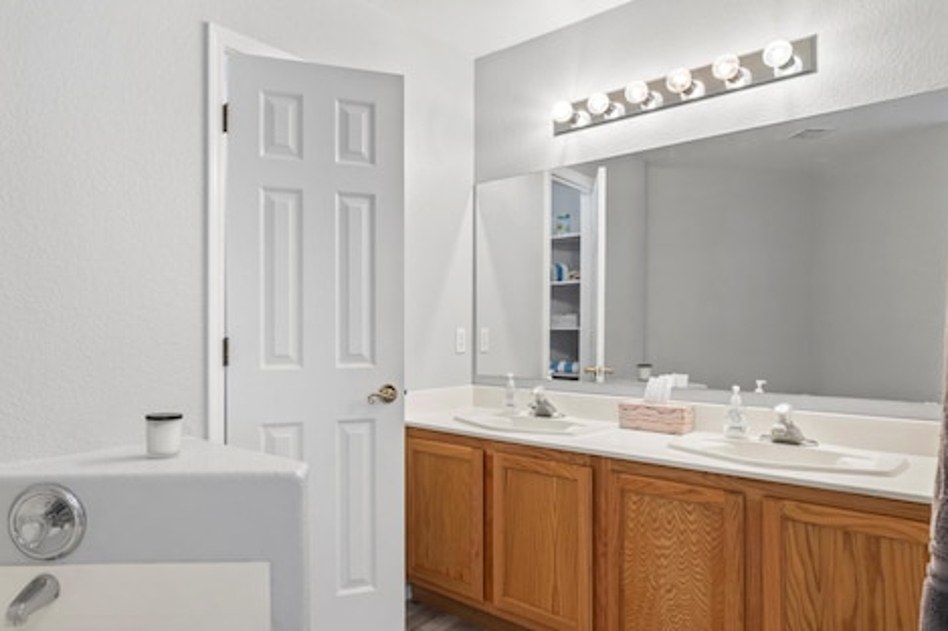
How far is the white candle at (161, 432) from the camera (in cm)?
147.3
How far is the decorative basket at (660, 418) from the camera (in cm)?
239.5
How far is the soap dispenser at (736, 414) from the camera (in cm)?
217.2
